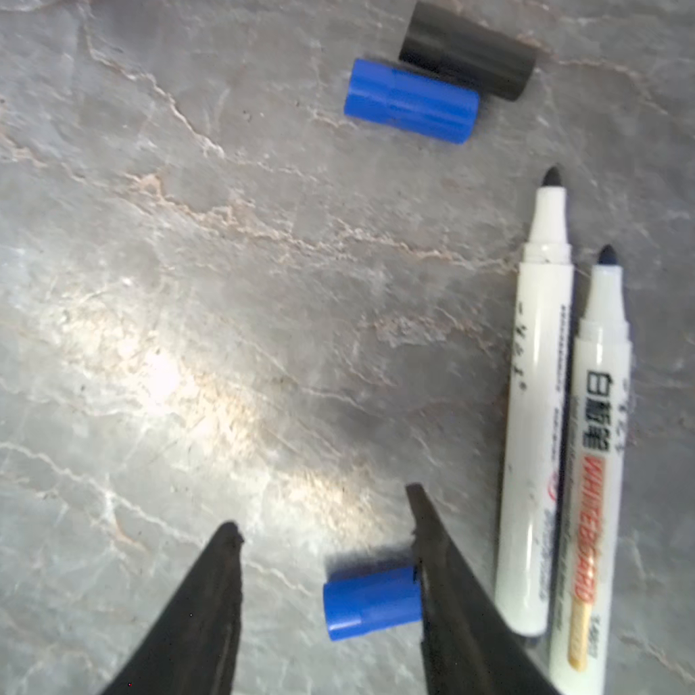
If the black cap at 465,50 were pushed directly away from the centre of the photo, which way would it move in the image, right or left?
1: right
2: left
1: right
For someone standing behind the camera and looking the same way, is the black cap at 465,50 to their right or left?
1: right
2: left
1: right
